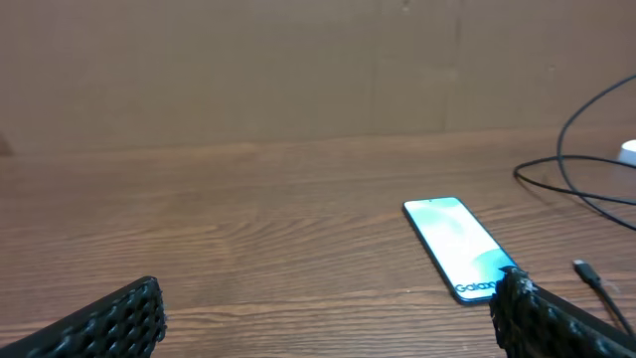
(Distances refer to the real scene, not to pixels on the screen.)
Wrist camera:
measured distance the point at x=571, y=344 to the point at x=287, y=208 - 376 mm
range to the point at x=117, y=76 - 539 mm
lens-to-point at x=469, y=291 distance - 292 mm
the point at x=125, y=100 camera depth - 560 mm
range to the point at x=309, y=145 - 595 mm
estimated 3D distance, the point at x=117, y=76 to the point at x=125, y=100 - 42 mm
line length the point at x=20, y=55 to the point at x=309, y=145 - 486 mm
depth reading for the point at x=20, y=55 - 511 mm
